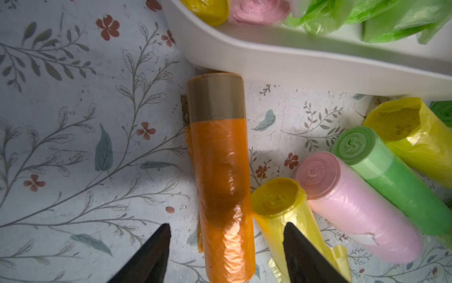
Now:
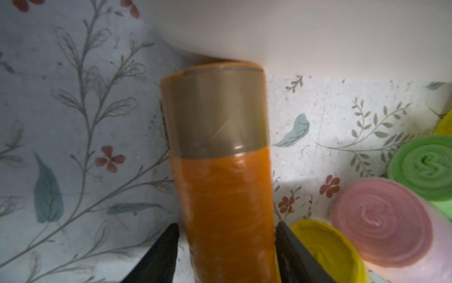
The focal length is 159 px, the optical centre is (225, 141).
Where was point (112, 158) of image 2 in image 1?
[147, 130]
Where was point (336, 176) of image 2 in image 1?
[295, 153]
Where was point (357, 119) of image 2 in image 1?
[307, 116]
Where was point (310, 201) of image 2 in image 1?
[278, 171]
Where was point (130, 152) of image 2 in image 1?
[159, 127]
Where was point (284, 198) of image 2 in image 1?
[260, 167]
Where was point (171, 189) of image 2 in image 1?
[184, 154]
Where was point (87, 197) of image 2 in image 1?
[128, 155]
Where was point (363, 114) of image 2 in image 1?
[311, 113]
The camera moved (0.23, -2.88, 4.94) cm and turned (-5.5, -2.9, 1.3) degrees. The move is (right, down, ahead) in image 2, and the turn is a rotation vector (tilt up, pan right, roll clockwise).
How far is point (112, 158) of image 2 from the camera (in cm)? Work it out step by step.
Match in image 1: (147, 130)
Lens distortion: small
Without the rotation = (147, 130) rotated by (5.5, 2.9, -1.3) degrees = (156, 117)
Disparity in x = 156 - 112 = 44 px
Pixels from centre = 156 - 225 = -69 px
Depth = (focal length * move right - pixels from centre * move ahead) / disparity = (159 * 0.23 - (-69) * 4.94) / 44 = (36.57 - (-340.86)) / 44 = 377.43 / 44 = 8.6 cm
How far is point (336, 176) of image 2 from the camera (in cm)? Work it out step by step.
Match in image 1: (295, 153)
Lens distortion: small
Without the rotation = (295, 153) rotated by (5.5, 2.9, -1.3) degrees = (305, 136)
Disparity in y = 136 - 176 = -40 px
Pixels from centre = 136 - 141 = -5 px
Depth = (focal length * move down - pixels from centre * move ahead) / disparity = (159 * (-2.88) - (-5) * 4.94) / (-40) = (-457.92 - (-24.7)) / (-40) = -433.22 / (-40) = 10.8 cm
